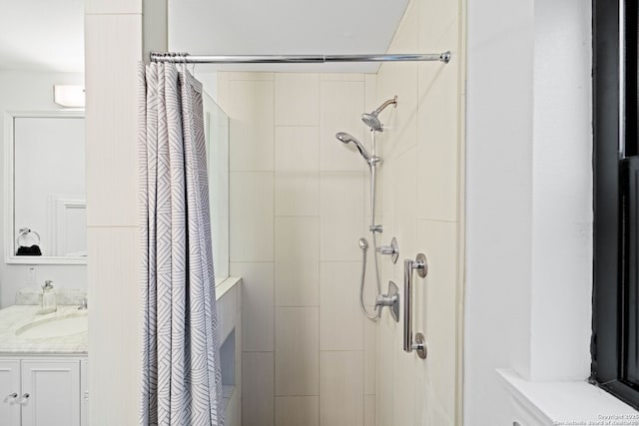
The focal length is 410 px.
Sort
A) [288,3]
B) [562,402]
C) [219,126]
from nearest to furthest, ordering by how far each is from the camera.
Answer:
[562,402] < [288,3] < [219,126]

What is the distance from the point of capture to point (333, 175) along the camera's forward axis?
2.48 metres

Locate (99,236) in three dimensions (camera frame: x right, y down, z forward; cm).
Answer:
(-61, 7, 115)

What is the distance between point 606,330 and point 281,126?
78.2 inches

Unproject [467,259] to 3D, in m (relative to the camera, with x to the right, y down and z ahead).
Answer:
(0.39, 0.12, 1.09)

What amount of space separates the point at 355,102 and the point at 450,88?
1.36 metres

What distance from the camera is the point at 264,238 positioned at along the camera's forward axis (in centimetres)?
247

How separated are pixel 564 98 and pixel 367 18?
118cm

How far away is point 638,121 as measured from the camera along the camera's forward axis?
2.47 ft

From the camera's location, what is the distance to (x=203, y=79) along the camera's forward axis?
246cm

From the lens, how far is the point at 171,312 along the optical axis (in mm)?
1104

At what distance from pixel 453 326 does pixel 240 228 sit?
1583mm

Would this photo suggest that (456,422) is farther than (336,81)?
No

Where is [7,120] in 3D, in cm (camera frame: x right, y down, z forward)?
(-176, -52, 234)

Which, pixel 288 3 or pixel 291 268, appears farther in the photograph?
pixel 291 268

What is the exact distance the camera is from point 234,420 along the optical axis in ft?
7.29

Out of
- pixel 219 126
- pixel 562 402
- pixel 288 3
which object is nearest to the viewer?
pixel 562 402

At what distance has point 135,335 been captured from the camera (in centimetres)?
115

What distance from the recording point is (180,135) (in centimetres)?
113

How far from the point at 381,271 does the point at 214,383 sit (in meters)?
1.30

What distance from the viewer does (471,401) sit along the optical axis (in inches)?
42.4

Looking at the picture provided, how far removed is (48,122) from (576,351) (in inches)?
106

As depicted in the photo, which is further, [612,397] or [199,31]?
[199,31]
